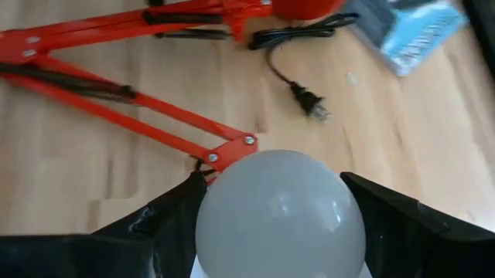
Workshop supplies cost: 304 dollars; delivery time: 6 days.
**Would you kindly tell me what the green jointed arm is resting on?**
The jointed arm is actually red, and it is over a light wooden surface.

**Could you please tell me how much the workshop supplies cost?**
The workshop supplies cost 304 dollars.

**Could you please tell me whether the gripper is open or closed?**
Partly open, around a rounded object

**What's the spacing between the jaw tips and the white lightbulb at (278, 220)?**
roughly 3.5 cm

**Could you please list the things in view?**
Red jointed arm, black cord with plug, pale rounded bulb-like object, black gripper fingers, blue-and-white item, wooden surface

